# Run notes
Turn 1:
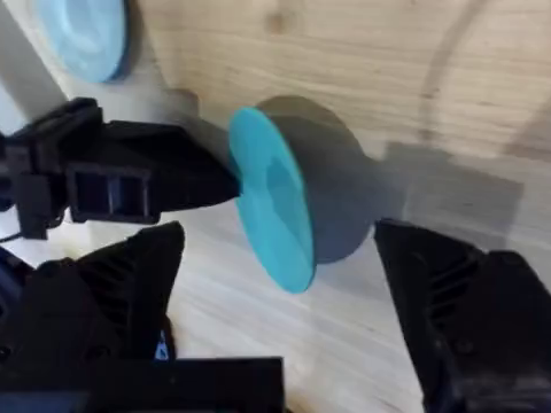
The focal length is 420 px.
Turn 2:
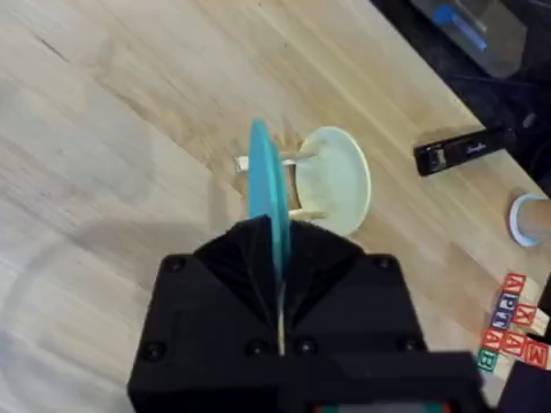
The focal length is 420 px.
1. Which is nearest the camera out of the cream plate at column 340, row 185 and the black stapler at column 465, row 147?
the cream plate
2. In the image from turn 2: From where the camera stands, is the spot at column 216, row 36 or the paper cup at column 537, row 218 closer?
the spot at column 216, row 36
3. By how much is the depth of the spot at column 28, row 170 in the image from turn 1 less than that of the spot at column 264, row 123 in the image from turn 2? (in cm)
25 centimetres
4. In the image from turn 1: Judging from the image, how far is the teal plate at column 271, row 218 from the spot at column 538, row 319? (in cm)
roughly 16 centimetres
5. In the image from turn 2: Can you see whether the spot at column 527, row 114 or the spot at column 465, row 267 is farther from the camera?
the spot at column 527, row 114
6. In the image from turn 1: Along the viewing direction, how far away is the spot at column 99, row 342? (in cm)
roughly 11 centimetres
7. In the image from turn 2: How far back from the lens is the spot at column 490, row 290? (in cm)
roughly 63 centimetres
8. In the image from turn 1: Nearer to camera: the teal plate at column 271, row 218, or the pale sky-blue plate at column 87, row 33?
the teal plate
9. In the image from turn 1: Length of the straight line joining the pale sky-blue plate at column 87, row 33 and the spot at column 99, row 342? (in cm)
roughly 30 centimetres
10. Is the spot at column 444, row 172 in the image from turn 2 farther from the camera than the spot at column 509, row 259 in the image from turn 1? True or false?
true
